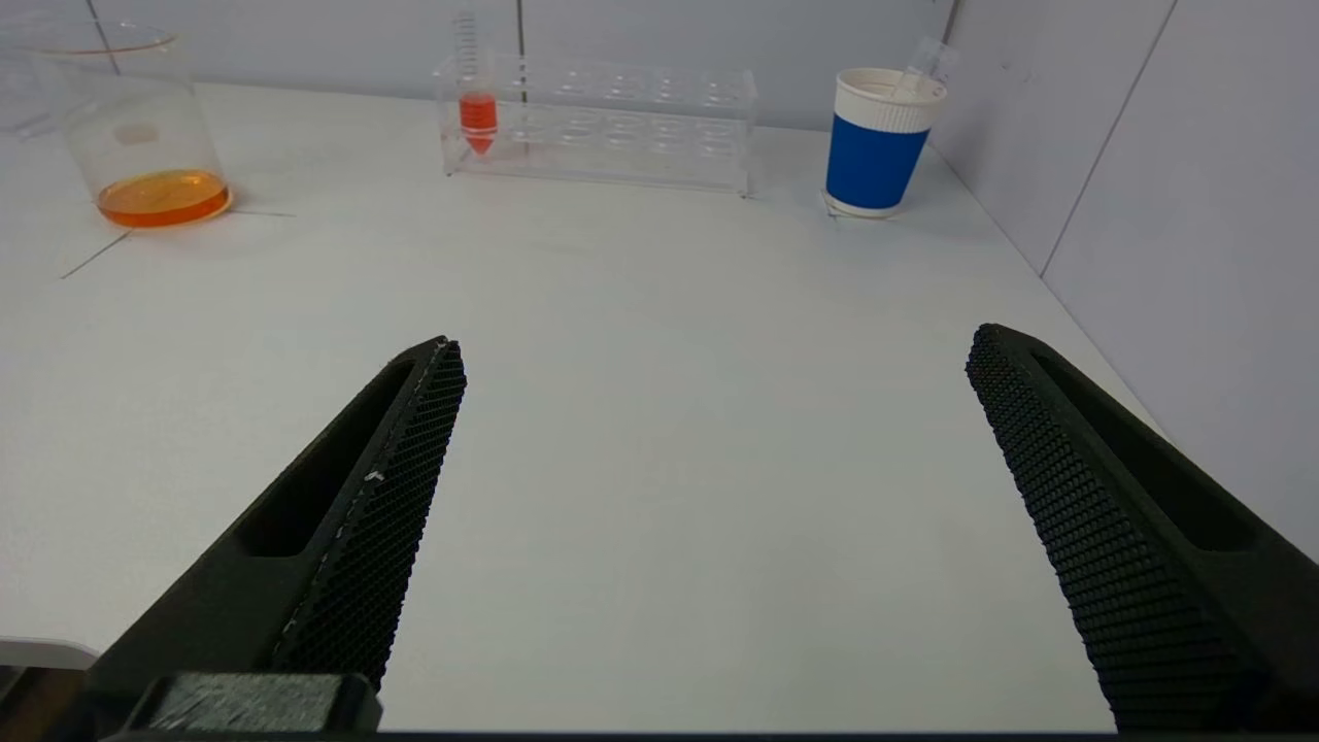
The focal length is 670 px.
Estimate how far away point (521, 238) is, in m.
0.447
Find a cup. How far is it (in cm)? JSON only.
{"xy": [881, 120], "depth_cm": 45.7}
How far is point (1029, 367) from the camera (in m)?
0.109
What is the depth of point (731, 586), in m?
0.249
